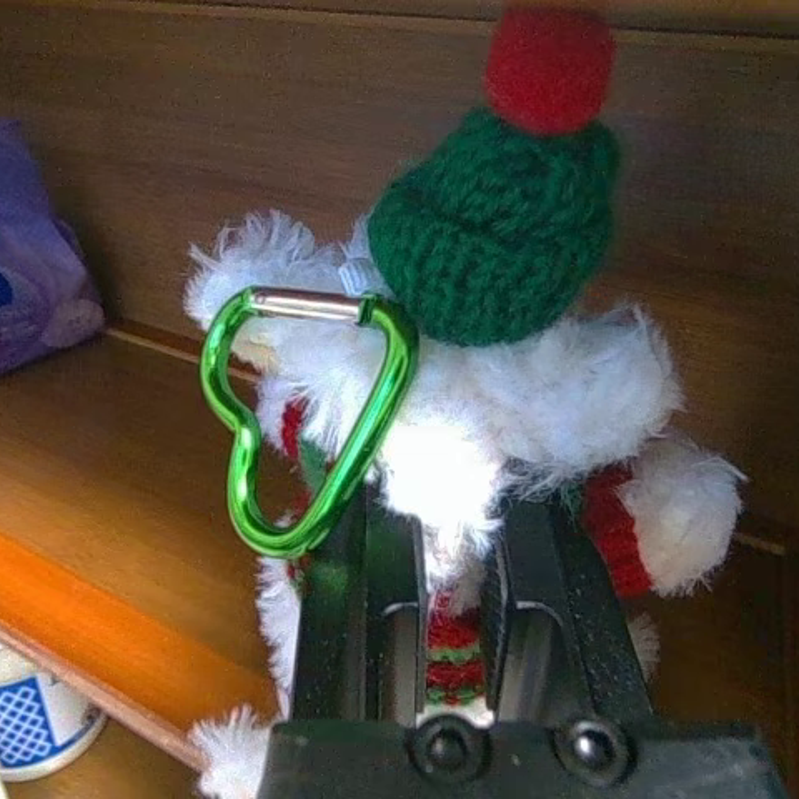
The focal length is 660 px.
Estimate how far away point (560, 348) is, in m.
0.086
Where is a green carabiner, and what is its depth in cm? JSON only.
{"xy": [282, 541], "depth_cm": 8.7}
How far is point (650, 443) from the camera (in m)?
0.093
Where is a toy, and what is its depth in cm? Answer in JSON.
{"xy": [536, 398], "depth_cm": 8.5}
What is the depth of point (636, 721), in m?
0.062
